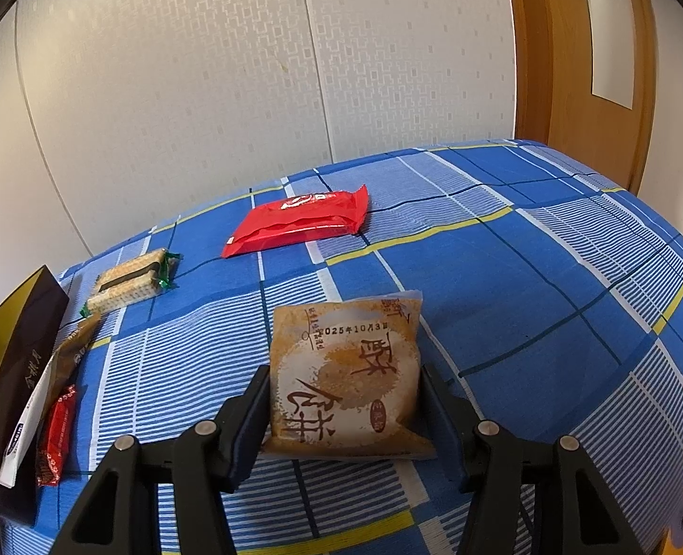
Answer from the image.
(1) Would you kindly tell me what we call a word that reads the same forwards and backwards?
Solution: A palindrome
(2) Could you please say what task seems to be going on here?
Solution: The gripper seems to be picking up or putting down a packaged snack on the table.
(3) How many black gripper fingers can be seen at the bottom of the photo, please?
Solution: Two black gripper fingers can be seen.
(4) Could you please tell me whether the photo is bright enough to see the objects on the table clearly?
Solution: Yes, the scene is lit well enough to see the objects on the table clearly.
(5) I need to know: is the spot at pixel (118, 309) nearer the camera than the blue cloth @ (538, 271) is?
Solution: no
